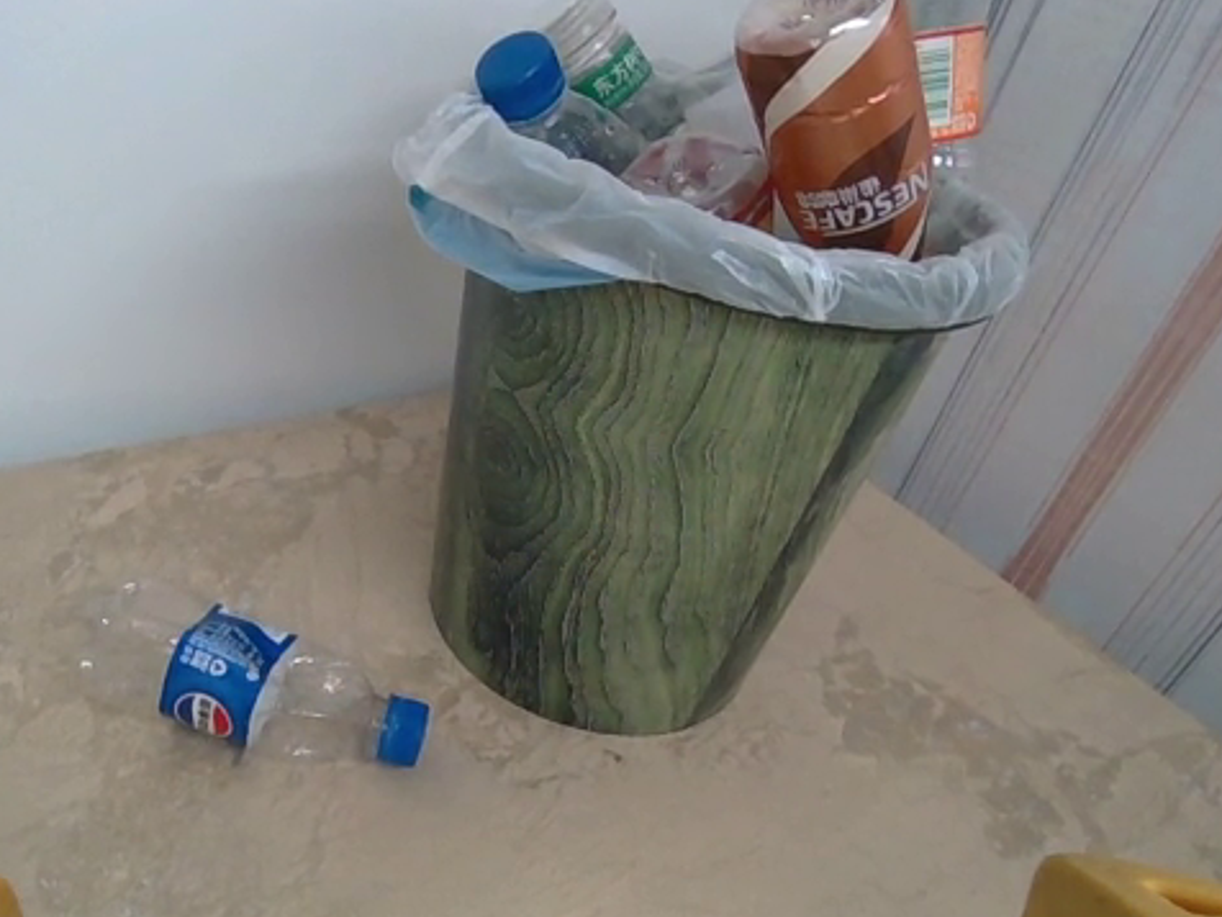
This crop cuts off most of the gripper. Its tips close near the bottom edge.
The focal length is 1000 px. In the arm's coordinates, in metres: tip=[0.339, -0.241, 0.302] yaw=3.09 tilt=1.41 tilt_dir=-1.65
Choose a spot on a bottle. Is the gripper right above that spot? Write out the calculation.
Bottle: pixel (519, 73)
Where the gripper would land: below the image
Gap right in the image ~ -0.001 m
Gap up in the image ~ 0.358 m
Image right, in the arm's axes = (cos(yaw), sin(yaw)) = (cos(3.09), sin(3.09)) = (-0.999, 0.052)
Image up, in the arm's axes = (-sin(yaw), cos(yaw)) = (-0.052, -0.999)
Move = gap right * image right + gap up * image up = -0.001 * (-0.999, 0.052) + 0.358 * (-0.052, -0.999) = (-0.018, -0.358) m
New position = tip + move = (0.339, -0.241) + (-0.018, -0.358) = (0.321, -0.599) m
Length of the move = sqrt((-0.018)**2 + (-0.358)**2) = 0.358 m
Lined up (within 0.02 m)? 0.358 >= 0.02, so no
